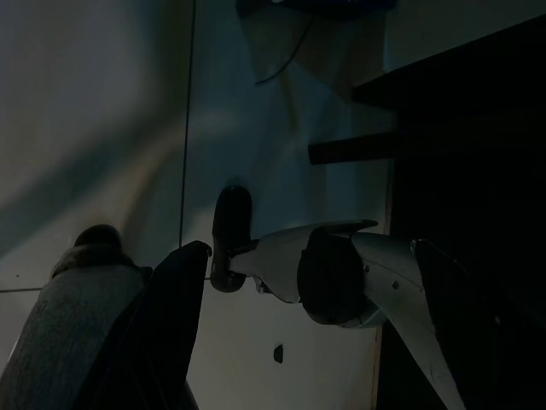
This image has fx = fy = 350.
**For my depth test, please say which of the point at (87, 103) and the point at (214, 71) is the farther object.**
the point at (214, 71)

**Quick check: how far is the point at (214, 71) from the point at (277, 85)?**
12.4 cm

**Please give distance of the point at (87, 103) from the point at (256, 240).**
31.5 cm

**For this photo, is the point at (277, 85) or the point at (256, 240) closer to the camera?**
the point at (256, 240)

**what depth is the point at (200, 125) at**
58.7 cm

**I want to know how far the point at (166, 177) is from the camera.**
57.1 cm

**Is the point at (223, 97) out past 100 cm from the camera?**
no

